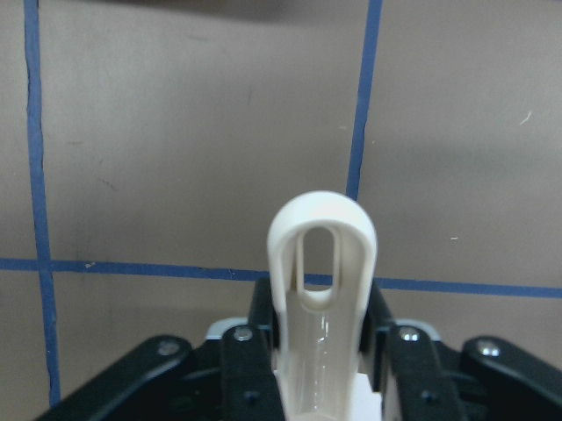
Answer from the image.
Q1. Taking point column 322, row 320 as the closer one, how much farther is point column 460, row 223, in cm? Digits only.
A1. 17.6

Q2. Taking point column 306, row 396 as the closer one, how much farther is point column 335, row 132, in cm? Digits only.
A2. 14.6

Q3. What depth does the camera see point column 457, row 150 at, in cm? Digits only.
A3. 31.1

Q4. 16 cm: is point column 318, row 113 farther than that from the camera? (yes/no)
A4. yes

